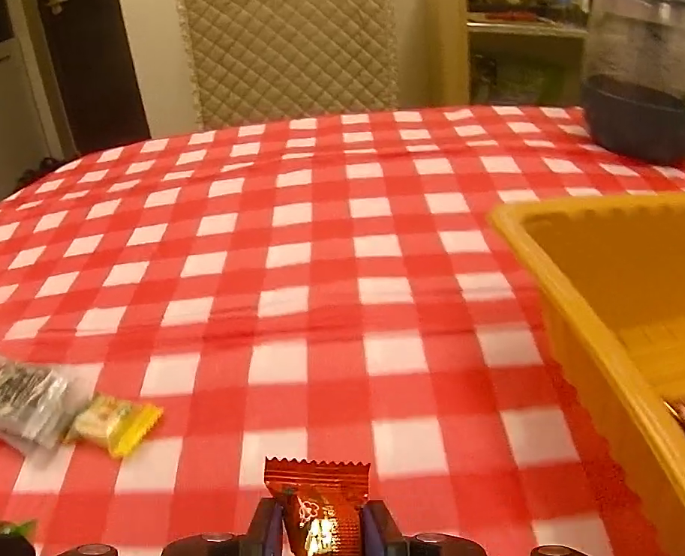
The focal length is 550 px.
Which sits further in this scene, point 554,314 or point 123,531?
point 554,314

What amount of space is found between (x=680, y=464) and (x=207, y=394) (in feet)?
0.657

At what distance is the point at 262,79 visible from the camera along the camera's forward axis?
1108mm

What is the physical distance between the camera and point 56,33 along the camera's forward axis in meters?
2.660

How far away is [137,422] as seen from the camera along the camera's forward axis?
0.769ft

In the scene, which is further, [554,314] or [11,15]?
[11,15]

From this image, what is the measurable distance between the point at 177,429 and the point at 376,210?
21.8 cm

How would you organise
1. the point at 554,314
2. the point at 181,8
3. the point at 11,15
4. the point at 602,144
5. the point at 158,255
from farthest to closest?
the point at 11,15 → the point at 181,8 → the point at 602,144 → the point at 158,255 → the point at 554,314

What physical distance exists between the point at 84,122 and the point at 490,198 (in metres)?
3.123

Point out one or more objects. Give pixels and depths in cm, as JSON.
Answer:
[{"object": "orange tray", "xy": [585, 341], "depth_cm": 16.7}, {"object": "packet", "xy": [14, 396], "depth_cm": 23.1}, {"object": "red-orange wrapped candy", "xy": [318, 524], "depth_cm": 12.6}]

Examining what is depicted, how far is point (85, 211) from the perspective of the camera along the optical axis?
456mm

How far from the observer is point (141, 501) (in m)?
0.202

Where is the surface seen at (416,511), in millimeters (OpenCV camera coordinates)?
(27, 84, 190)

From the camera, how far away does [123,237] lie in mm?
407

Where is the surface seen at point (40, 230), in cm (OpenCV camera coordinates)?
(-26.3, -5.1, 44.4)

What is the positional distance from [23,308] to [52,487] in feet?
0.557

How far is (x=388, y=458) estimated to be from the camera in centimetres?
21.2

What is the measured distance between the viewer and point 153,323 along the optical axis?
0.304 meters
